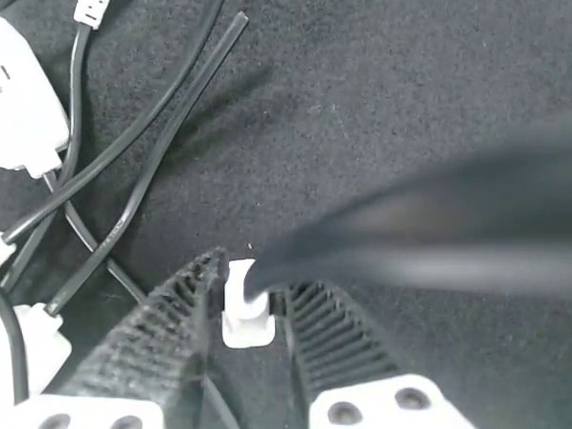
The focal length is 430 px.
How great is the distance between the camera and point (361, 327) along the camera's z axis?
3.82 inches

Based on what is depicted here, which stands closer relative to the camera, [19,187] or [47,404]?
[47,404]

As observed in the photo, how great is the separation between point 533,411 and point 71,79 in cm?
21.4

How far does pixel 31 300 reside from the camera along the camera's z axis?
0.167 m

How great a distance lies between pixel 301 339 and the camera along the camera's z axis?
0.095 metres

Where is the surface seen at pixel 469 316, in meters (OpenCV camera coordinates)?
(0.067, 0.037, 0.161)

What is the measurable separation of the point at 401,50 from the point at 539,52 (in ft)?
0.169

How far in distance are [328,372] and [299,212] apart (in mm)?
87

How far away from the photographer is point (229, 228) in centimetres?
16.7

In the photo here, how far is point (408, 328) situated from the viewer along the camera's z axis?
161mm

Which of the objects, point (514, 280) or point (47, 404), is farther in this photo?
point (514, 280)

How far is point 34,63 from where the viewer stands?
0.527ft

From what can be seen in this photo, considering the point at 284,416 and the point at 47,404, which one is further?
the point at 284,416

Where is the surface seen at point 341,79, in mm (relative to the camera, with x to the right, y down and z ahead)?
(22, -52, 168)

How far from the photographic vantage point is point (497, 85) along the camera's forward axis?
0.544 feet

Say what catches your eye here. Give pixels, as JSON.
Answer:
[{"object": "thick black cord", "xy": [426, 238]}]

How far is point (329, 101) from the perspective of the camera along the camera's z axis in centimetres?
16.8

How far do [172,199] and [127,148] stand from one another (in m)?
0.027
